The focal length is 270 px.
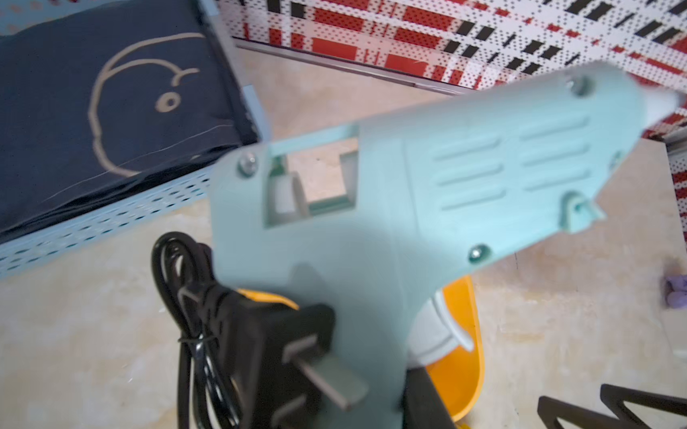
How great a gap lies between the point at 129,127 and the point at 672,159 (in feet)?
2.687

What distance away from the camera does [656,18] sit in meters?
0.307

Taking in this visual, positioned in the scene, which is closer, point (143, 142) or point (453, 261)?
point (453, 261)

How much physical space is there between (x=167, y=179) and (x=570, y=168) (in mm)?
274

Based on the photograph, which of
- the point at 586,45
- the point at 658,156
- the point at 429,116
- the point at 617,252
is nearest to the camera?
the point at 429,116

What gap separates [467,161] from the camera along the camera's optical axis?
2.35 inches

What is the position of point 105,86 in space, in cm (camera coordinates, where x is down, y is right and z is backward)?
(-10.5, -20.8, -24.3)

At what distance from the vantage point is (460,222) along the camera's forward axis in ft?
0.203

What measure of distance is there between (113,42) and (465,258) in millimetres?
339

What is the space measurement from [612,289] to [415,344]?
0.502 m

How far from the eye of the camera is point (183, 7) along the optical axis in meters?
0.269

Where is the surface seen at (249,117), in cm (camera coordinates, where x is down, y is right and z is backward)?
(-9.0, -9.1, -26.8)

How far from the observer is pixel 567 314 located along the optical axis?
1.218 ft

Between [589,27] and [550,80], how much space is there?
16.92 inches

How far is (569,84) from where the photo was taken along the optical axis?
0.058 metres

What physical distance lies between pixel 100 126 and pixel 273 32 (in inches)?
9.73

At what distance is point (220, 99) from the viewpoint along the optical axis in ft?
0.838

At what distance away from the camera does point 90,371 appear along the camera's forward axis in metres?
0.273

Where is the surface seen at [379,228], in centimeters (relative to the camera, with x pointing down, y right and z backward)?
(0.3, 0.9, -6.4)

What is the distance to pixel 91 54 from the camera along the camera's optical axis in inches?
9.76

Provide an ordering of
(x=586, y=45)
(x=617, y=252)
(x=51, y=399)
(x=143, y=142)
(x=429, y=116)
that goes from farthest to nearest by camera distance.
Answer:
(x=617, y=252), (x=586, y=45), (x=51, y=399), (x=143, y=142), (x=429, y=116)

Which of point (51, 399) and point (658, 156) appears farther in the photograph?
point (658, 156)
